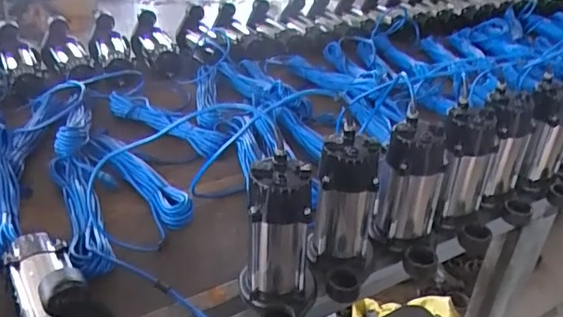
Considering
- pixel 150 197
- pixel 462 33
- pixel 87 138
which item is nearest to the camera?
pixel 150 197

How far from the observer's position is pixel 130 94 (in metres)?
1.337

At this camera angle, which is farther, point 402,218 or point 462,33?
point 462,33

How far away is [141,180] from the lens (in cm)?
100.1

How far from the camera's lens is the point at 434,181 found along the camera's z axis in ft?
2.829

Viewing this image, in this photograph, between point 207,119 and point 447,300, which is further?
point 447,300

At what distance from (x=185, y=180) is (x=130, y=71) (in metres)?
0.377

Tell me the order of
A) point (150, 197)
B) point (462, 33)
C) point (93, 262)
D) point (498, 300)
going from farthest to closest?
point (462, 33) > point (498, 300) > point (150, 197) > point (93, 262)

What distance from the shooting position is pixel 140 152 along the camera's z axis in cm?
109.1

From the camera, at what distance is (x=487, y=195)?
100.6 cm

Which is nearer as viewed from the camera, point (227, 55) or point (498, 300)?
point (498, 300)

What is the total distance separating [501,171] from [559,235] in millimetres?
1263

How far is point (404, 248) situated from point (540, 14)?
148.9 cm

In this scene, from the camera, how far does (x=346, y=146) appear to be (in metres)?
0.789

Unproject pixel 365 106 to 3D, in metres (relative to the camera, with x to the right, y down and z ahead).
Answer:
(0.196, -0.122, 1.220)

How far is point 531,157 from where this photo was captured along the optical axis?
1.028 m

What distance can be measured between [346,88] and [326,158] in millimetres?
651

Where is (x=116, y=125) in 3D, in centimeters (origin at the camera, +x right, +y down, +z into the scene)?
(-39.8, -8.0, 126.6)

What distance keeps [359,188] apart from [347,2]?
1.144 meters

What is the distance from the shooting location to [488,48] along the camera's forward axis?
70.61 inches

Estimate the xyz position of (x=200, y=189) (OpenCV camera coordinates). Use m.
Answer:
(-0.166, 0.063, 1.079)

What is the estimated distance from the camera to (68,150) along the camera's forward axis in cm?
108.1

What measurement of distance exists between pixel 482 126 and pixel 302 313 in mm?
428
